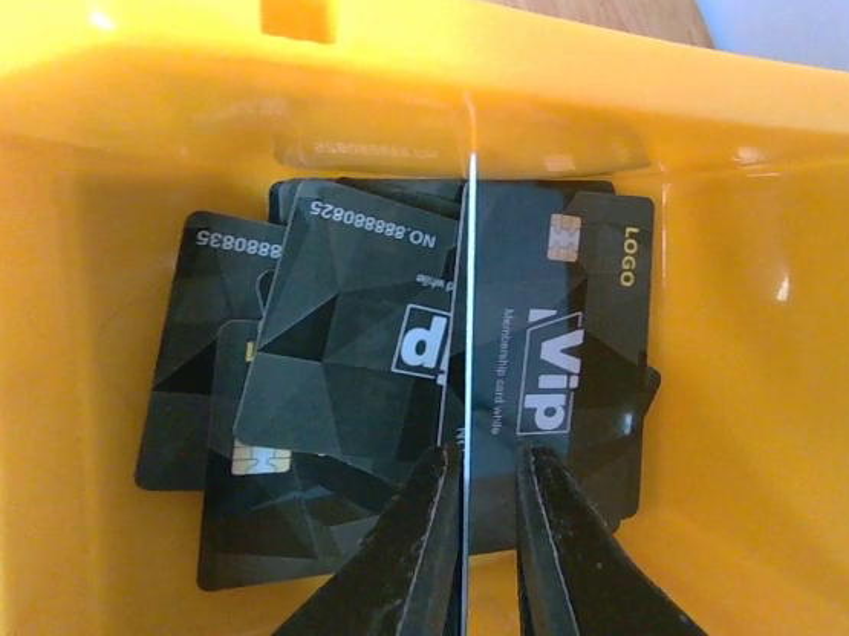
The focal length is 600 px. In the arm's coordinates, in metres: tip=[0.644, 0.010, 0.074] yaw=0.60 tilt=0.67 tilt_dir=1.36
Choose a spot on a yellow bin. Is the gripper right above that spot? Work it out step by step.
Yellow bin: at (178, 77)
Spot straight below the gripper: (401, 421)
Error right in the image ≈ -0.045 m
Error up in the image ≈ 0.053 m
Image right, in the arm's axes = (cos(yaw), sin(yaw)) = (cos(0.60), sin(0.60)) = (0.825, 0.565)
Image up, in the arm's axes = (-sin(yaw), cos(yaw)) = (-0.565, 0.825)
Move = error right · image right + error up · image up = -0.045 · (0.825, 0.565) + 0.053 · (-0.565, 0.825) = (-0.067, 0.018) m
New position = tip + move = (0.644, 0.010) + (-0.067, 0.018) = (0.577, 0.028) m
Distance to move = √((-0.067)² + 0.018²) = 0.069 m
Lined up (within 0.02 m)? 0.069 ≥ 0.02, so no
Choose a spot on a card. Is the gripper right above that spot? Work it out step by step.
Card: at (225, 257)
Spot straight below the gripper: (401, 421)
Error right in the image ≈ -0.035 m
Error up in the image ≈ 0.035 m
Image right, in the arm's axes = (cos(yaw), sin(yaw)) = (cos(0.60), sin(0.60)) = (0.825, 0.565)
Image up, in the arm's axes = (-sin(yaw), cos(yaw)) = (-0.565, 0.825)
Move = error right · image right + error up · image up = -0.035 · (0.825, 0.565) + 0.035 · (-0.565, 0.825) = (-0.049, 0.009) m
New position = tip + move = (0.644, 0.010) + (-0.049, 0.009) = (0.595, 0.019) m
Distance to move = √((-0.049)² + 0.009²) = 0.050 m
Lined up (within 0.02 m)? 0.050 ≥ 0.02, so no
